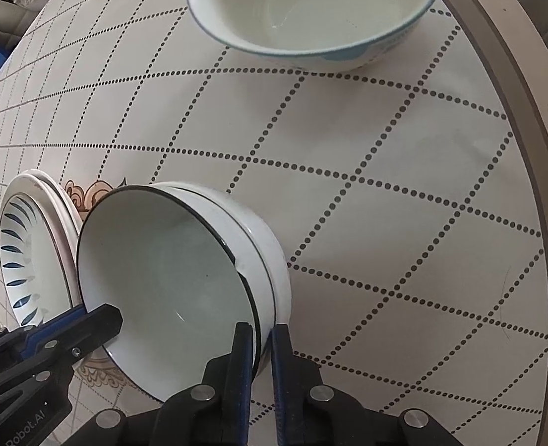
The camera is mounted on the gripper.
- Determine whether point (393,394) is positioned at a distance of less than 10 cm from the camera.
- no
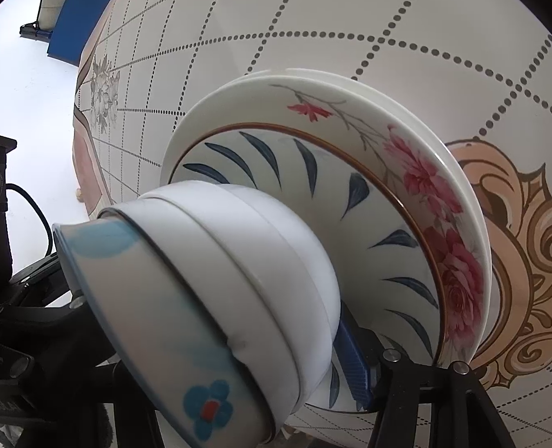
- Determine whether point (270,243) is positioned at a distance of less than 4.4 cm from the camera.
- no
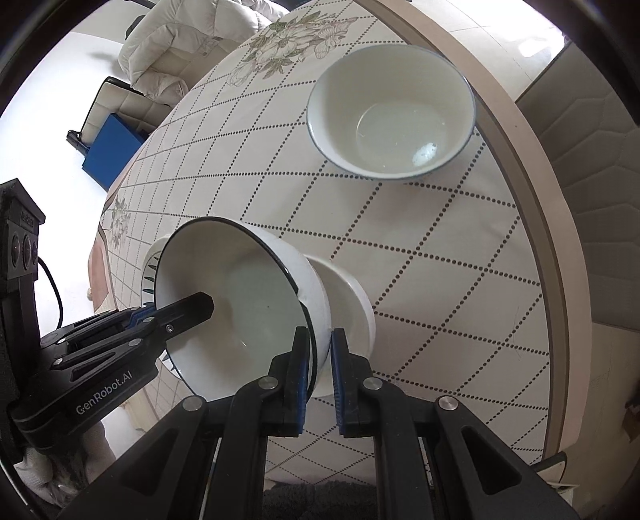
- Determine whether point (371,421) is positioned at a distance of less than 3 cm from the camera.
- no
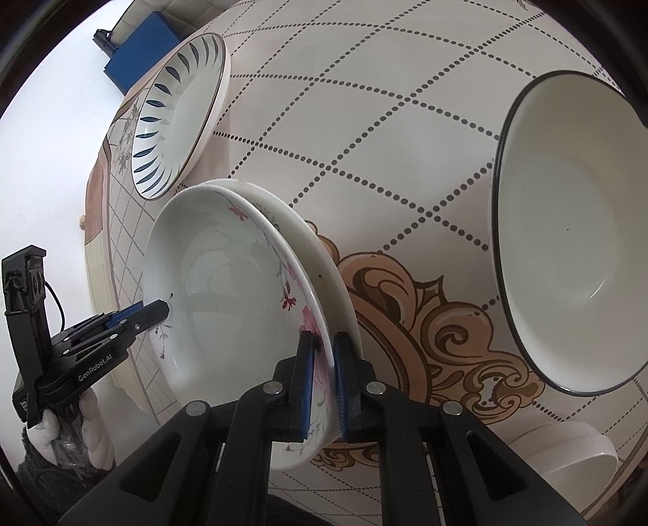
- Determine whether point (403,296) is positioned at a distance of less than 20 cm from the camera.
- yes
